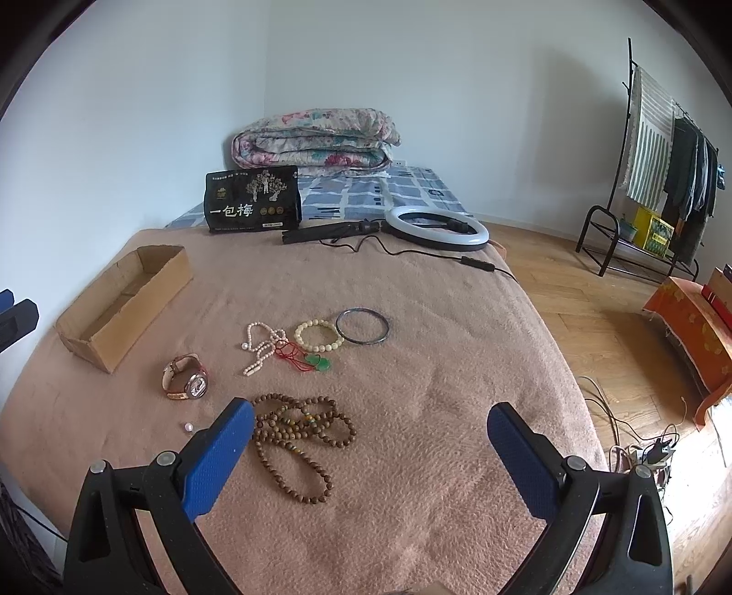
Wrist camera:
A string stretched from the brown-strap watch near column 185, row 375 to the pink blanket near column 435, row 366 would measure 30.5cm.
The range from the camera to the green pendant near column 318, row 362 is 31.8cm.
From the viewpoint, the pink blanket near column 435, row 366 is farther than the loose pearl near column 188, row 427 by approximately 9.2cm.
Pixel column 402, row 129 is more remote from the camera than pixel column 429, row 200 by 44.9cm.
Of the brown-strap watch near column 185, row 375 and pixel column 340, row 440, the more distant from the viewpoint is the brown-strap watch near column 185, row 375.
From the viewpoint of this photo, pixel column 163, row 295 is 37.3cm away.
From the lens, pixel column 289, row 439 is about 24.1cm away.
